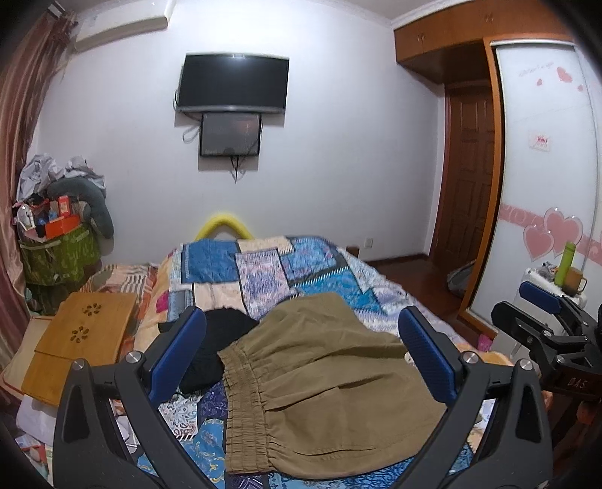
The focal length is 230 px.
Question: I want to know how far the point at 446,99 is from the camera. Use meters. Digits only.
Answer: 1.78

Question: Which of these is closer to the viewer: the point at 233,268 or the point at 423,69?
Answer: point at 233,268

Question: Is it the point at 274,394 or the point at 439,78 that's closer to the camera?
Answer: point at 274,394

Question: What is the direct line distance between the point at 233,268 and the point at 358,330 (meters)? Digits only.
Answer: 0.49

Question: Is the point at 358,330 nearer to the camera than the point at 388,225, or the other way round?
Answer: point at 358,330

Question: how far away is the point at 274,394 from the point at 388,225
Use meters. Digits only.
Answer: 2.07

